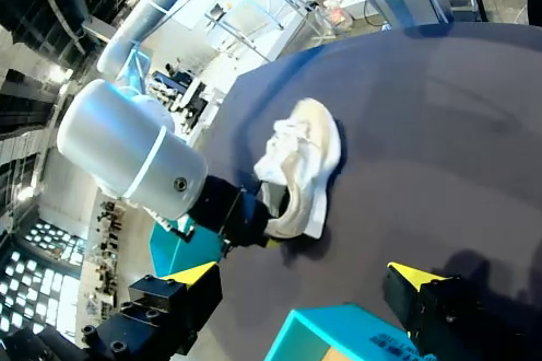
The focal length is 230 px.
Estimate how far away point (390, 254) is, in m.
0.324
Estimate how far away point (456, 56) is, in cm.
35.1
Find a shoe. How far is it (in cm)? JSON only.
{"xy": [299, 160], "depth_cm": 39.9}
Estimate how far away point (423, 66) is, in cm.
40.2
